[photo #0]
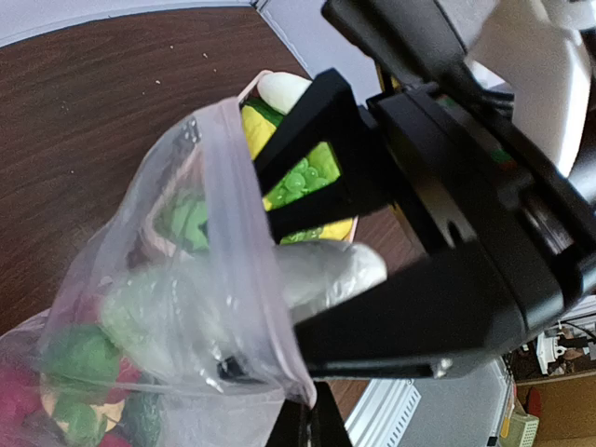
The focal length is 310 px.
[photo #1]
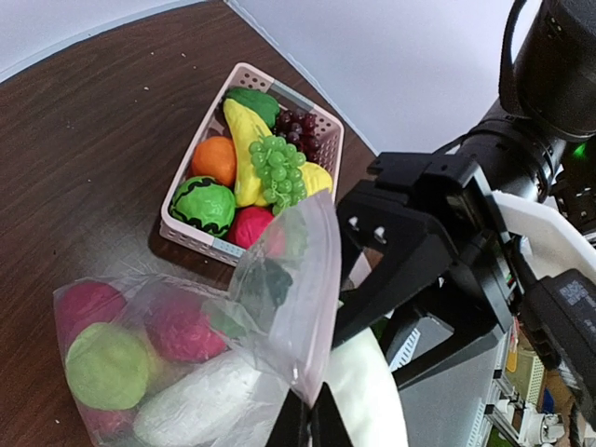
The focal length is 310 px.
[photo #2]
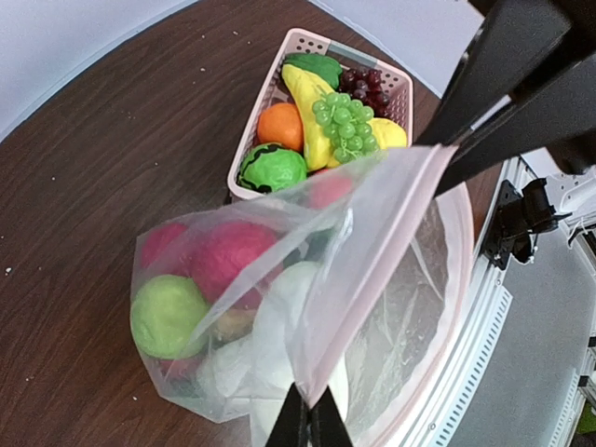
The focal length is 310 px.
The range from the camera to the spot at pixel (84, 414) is 0.27 meters.
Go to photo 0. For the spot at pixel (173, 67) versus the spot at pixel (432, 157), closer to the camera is the spot at pixel (432, 157).
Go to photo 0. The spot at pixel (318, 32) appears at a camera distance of 0.58 meters.
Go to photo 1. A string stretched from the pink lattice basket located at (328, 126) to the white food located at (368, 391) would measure 0.47 meters.
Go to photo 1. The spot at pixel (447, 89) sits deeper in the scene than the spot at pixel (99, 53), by 0.17 meters.
